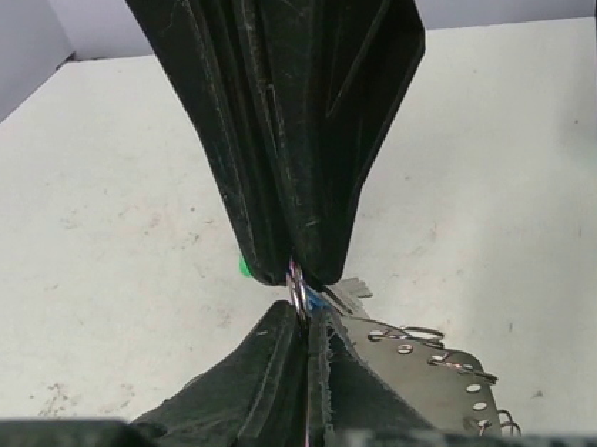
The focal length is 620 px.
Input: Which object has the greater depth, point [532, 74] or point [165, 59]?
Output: Point [532, 74]
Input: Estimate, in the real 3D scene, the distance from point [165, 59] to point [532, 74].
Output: Around 52.5 centimetres
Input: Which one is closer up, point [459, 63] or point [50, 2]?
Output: Point [459, 63]
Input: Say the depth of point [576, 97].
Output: Around 54.2 centimetres
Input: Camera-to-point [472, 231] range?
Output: Around 45.1 centimetres
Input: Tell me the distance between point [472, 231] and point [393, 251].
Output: Around 6.0 centimetres
